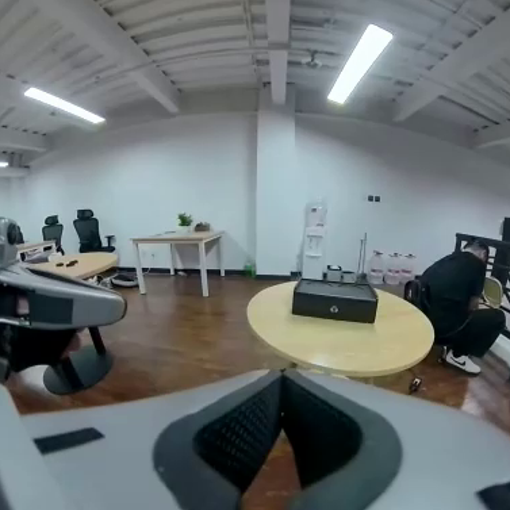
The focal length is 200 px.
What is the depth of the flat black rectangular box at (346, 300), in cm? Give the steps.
Real span ≈ 23.8 cm
Edges: (292, 295), (378, 304)
Apparent span = √((378 - 292)² + (304 - 295)²) = 86 px
Depth = focal length × real span / apparent span = 200 × 23.8 / 86 = 55.3 cm
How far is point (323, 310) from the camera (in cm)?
55.6
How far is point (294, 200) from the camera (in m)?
2.850
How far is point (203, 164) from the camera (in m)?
2.784
